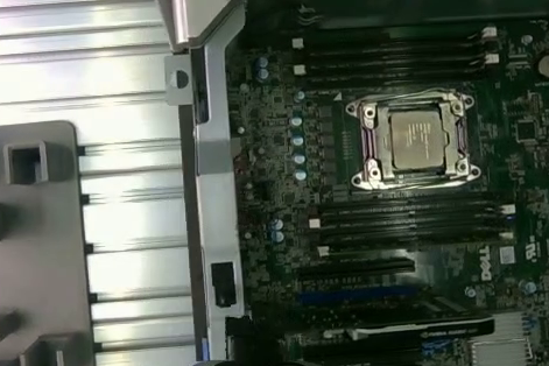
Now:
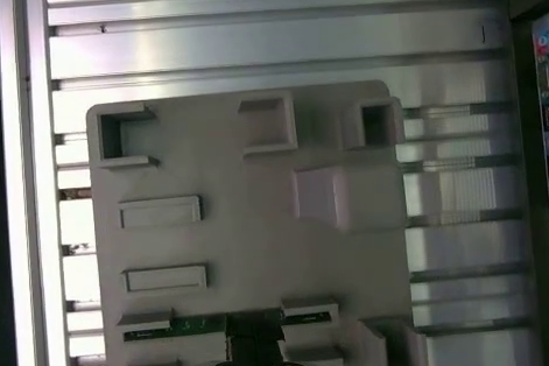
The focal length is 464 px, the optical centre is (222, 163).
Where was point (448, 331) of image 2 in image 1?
[126, 348]
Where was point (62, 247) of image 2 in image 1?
out of view
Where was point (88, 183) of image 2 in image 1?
out of view
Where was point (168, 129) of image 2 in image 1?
out of view
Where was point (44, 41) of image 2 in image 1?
out of view
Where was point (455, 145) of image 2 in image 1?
[136, 179]
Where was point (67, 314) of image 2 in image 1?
out of view
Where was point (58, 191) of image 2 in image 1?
out of view
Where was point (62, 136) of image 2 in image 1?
out of view
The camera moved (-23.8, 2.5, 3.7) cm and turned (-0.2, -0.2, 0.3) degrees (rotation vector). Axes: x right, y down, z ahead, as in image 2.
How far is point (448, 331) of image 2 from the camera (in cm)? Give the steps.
In image 1: (126, 348)
Lens distortion: small
With the camera's turn undone = (126, 348) rotated by (0.2, 0.2, -0.3) degrees = (129, 346)
Parallax in x = 129 - 448 = -319 px
Pixels from centre = 129 - 222 = -93 px
Depth = (focal length * move right - pixels from centre * move ahead) / parallax = (464 * (-23.8) - (-93) * 3.7) / (-319) = (-11043.2 - (-344.1)) / (-319) = -10699.1 / (-319) = 33.5 cm
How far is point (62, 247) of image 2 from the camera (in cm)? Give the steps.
In image 1: out of view, so can't triangulate
Depth: about 33.2 cm
